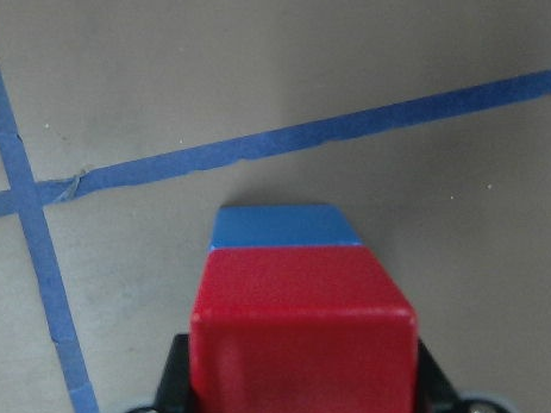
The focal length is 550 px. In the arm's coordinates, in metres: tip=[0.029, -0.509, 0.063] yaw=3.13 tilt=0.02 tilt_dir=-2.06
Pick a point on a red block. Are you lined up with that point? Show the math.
Red block: pixel (305, 354)
Going straight down, the gripper lands at: (294, 361)
Gap right in the picture: about 0.000 m
Gap up in the picture: about 0.019 m
Picture right, in the arm's axes = (cos(yaw), sin(yaw)) = (cos(3.13), sin(3.13)) = (-1.000, 0.012)
Picture up, in the arm's axes = (-sin(yaw), cos(yaw)) = (-0.012, -1.000)
Move = gap right * picture right + gap up * picture up = 0.000 * (-1.000, 0.012) + 0.019 * (-0.012, -1.000) = (0.000, -0.019) m
Target = tip + move = (0.029, -0.509) + (0.000, -0.019) = (0.029, -0.528) m
Distance to move = sqrt(0.000^2 + (-0.019)^2) = 0.019 m
Lined up (within 0.02 m)? 0.019 < 0.02, so yes
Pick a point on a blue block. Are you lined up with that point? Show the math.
Blue block: pixel (283, 226)
Going straight down, the gripper lands at: (294, 361)
Gap right in the picture: about -0.001 m
Gap up in the picture: about 0.033 m
Picture right, in the arm's axes = (cos(yaw), sin(yaw)) = (cos(3.13), sin(3.13)) = (-1.000, 0.012)
Picture up, in the arm's axes = (-sin(yaw), cos(yaw)) = (-0.012, -1.000)
Move = gap right * picture right + gap up * picture up = -0.001 * (-1.000, 0.012) + 0.033 * (-0.012, -1.000) = (0.001, -0.033) m
Target = tip + move = (0.029, -0.509) + (0.001, -0.033) = (0.030, -0.542) m
Distance to move = sqrt(0.001^2 + (-0.033)^2) = 0.033 m
Lined up (within 0.02 m)? 0.033 >= 0.02, so no
